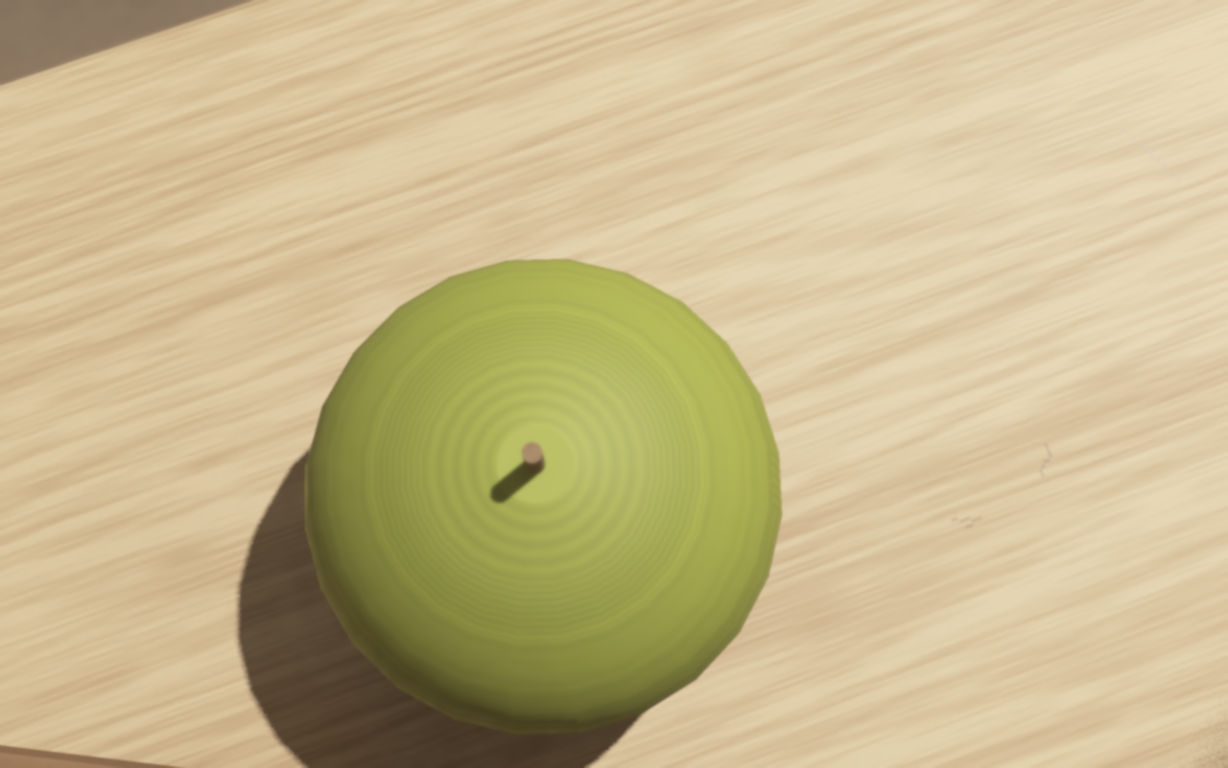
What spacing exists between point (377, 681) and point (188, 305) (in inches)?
2.73

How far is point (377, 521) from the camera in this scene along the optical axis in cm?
21.0

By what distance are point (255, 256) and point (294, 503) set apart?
0.042m

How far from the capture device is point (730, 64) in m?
0.282

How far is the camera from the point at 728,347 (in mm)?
234

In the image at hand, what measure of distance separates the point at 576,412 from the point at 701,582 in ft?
0.091

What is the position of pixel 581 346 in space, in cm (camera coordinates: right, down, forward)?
(-0.4, -0.5, 21.2)

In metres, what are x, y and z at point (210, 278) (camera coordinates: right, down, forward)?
(-0.067, -0.017, 0.274)

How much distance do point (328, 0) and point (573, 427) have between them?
0.371 feet

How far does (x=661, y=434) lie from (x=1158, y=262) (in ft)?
0.362

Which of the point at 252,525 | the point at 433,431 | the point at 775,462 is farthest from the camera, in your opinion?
the point at 252,525

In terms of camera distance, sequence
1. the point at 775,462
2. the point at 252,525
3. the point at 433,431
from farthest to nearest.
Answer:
1. the point at 252,525
2. the point at 775,462
3. the point at 433,431

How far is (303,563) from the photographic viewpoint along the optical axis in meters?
0.266

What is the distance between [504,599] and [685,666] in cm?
2.9

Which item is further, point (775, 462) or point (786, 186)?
point (786, 186)

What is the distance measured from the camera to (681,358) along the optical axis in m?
0.217

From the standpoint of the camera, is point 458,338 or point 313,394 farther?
point 313,394

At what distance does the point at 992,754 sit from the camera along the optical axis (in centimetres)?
26.1

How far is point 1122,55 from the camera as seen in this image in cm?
28.2

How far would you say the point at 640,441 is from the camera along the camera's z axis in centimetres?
20.9

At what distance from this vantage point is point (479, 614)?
20.7 centimetres

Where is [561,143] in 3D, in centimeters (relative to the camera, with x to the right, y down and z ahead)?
(-0.9, -4.1, 27.9)

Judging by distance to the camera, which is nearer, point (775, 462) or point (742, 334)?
point (775, 462)
